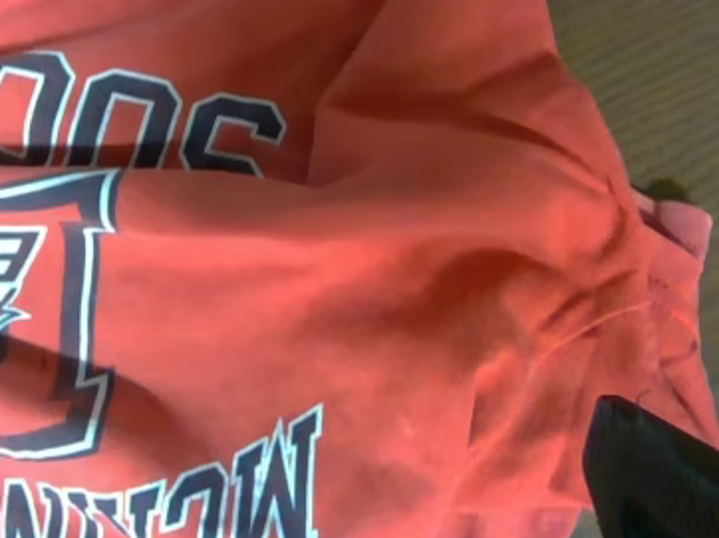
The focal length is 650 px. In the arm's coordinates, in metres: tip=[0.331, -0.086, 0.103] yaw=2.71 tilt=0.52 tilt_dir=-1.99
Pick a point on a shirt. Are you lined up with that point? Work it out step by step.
Shirt: pixel (138, 159)
Going straight down, the gripper lands at: (287, 362)
Error right in the image: about -0.048 m
Error up in the image: about 0.064 m
Image right, in the arm's axes = (cos(yaw), sin(yaw)) = (cos(2.71), sin(2.71)) = (-0.908, 0.418)
Image up, in the arm's axes = (-sin(yaw), cos(yaw)) = (-0.418, -0.908)
Move = error right * image right + error up * image up = -0.048 * (-0.908, 0.418) + 0.064 * (-0.418, -0.908) = (0.017, -0.078) m
Goal = tip + move = (0.331, -0.086) + (0.017, -0.078) = (0.348, -0.164) m
Distance to move = sqrt(0.017^2 + (-0.078)^2) = 0.080 m
Lined up (within 0.02 m)? 0.080 >= 0.02, so no
